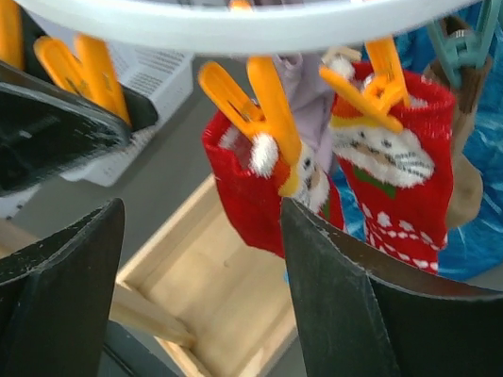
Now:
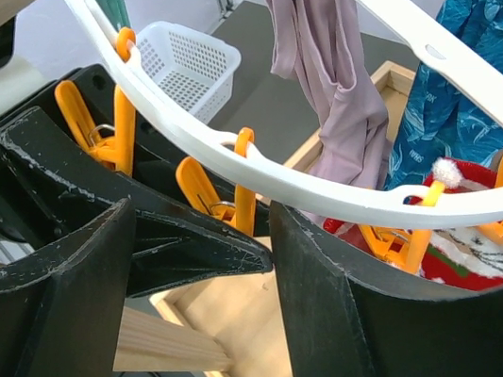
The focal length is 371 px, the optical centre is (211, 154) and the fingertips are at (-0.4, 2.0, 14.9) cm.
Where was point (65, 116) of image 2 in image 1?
out of view
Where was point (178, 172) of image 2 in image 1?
[41, 49]
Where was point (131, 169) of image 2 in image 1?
[18, 64]
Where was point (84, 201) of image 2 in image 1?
out of view
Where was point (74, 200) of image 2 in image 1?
out of view
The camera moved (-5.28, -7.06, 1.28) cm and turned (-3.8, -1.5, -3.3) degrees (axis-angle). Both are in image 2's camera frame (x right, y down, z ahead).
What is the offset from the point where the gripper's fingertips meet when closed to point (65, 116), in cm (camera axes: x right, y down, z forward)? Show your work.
Same point in image 1: out of view, so can't triangulate
Estimated depth ≈ 16.1 cm
Right of the camera = (x - centre x) × depth / focal length = (65 - 211) × 16.1 / 371 = -6.3 cm
Down from the camera = (y - centre y) × depth / focal length = (116 - 154) × 16.1 / 371 = -1.6 cm
From the fingertips = (right, down, depth) - fingertips = (-6.3, -1.6, 16.1) - (-0.4, 2.0, 14.9) = (-5.9, -3.6, 1.2) cm
Would closing now pinch that exact spot? no
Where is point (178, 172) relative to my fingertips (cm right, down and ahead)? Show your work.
Same point in image 1: (41, 49)
Lens distortion: small
Corrected for the turn = (41, 49) rotated by (3.8, 1.5, 3.3) degrees = (56, 14)
Shift in y = 14 - 172 = -158 px
Pixels from centre = 14 - 154 = -140 px
Depth = (focal length × move down - pixels from centre × move ahead) / shift = (371 × (-7.06) - (-140) × 1.28) / (-158) = (-2619.26 - (-179.2)) / (-158) = -2440.06 / (-158) = 15.4 cm
Right of the camera = (x - centre x) × depth / focal length = (178 - 211) × 15.4 / 371 = -1.4 cm
Down from the camera = (y - centre y) × depth / focal length = (172 - 154) × 15.4 / 371 = 0.7 cm
From the fingertips = (right, down, depth) - fingertips = (-1.4, 0.7, 15.4) - (-0.4, 2.0, 14.9) = (-1.0, -1.3, 0.5) cm
Would closing now pinch that exact spot? maybe
